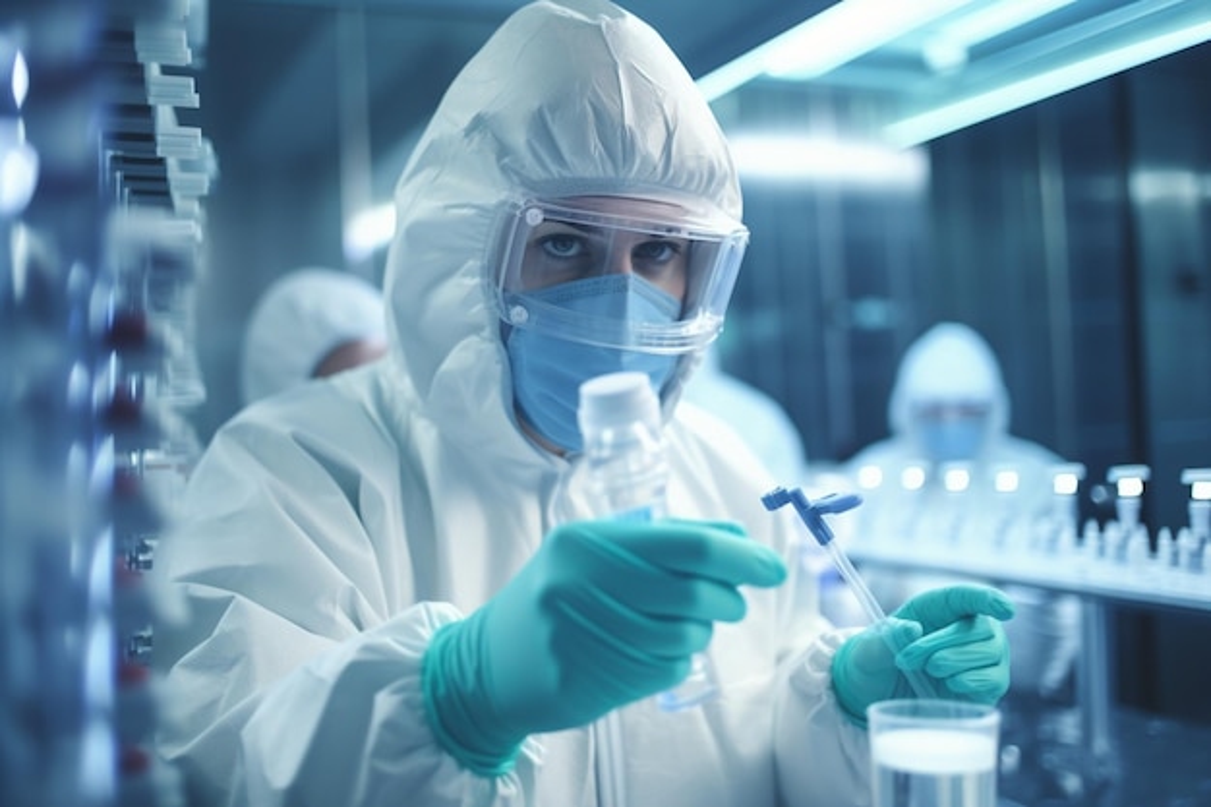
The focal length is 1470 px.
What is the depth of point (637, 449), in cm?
69.9
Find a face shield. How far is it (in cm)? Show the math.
Pixel: (618, 256)
Edge pixels: (498, 266), (734, 279)
Size in the image = √((734 − 498)² + (279 − 266)²) = 236 px
Physical size ≈ 15.1 cm
Distance = focal length × physical size / size in the image = 1470 × 15.1 / 236 = 94.1 cm
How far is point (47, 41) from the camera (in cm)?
54.6
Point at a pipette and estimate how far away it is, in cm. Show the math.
Pixel: (844, 566)
Edge pixels: (796, 488), (931, 697)
Size in the image = √((931 − 796)² + (697 − 488)²) = 249 px
Physical size ≈ 13.8 cm
Distance = focal length × physical size / size in the image = 1470 × 13.8 / 249 = 81.5 cm
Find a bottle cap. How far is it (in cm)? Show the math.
Pixel: (618, 401)
Edge pixels: (579, 409), (656, 397)
Size in the image = √((656 − 579)² + (409 − 397)²) = 78 px
Physical size ≈ 3.7 cm
Distance = focal length × physical size / size in the image = 1470 × 3.7 / 78 = 69.7 cm
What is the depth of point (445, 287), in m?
0.951
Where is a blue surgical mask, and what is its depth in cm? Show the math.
Pixel: (581, 360)
Edge pixels: (523, 413), (652, 285)
Size in the image = √((652 − 523)² + (413 − 285)²) = 182 px
Physical size ≈ 11.5 cm
Distance = focal length × physical size / size in the image = 1470 × 11.5 / 182 = 92.9 cm
